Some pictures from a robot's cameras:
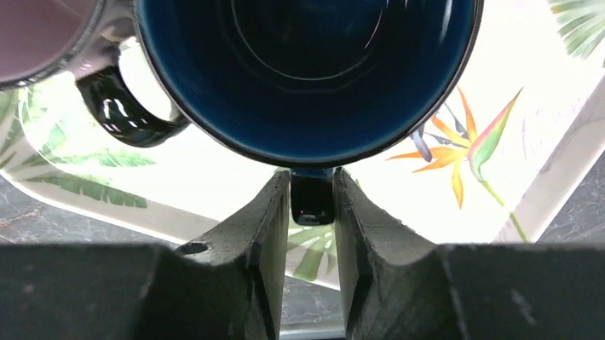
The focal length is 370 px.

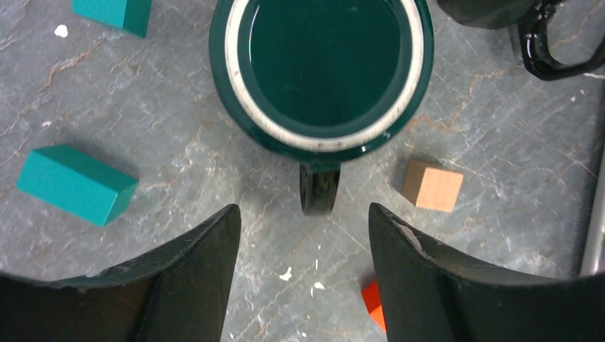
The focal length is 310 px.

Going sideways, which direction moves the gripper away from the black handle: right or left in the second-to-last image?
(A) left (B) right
(B)
